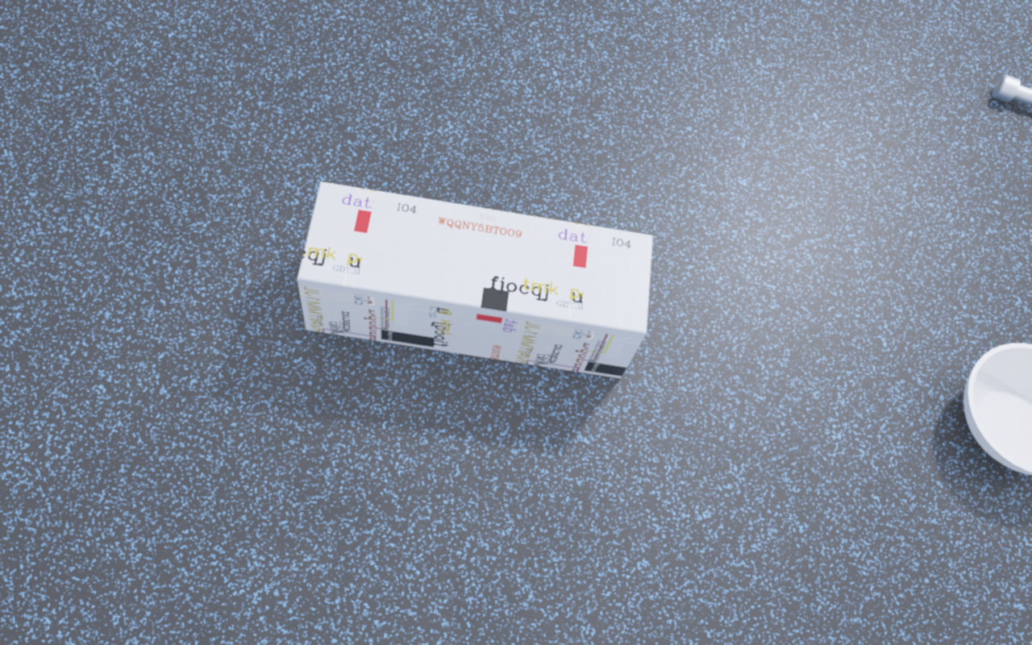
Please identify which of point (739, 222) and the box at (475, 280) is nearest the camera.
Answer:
The box at (475, 280) is in front.
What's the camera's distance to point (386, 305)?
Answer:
Estimated at 0.578 metres.
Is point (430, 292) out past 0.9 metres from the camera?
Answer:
no
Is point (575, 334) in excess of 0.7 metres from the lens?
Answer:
no
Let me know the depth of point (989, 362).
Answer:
The camera is 0.646 metres from point (989, 362).
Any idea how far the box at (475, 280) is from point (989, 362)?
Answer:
That's roughly 0.341 metres.
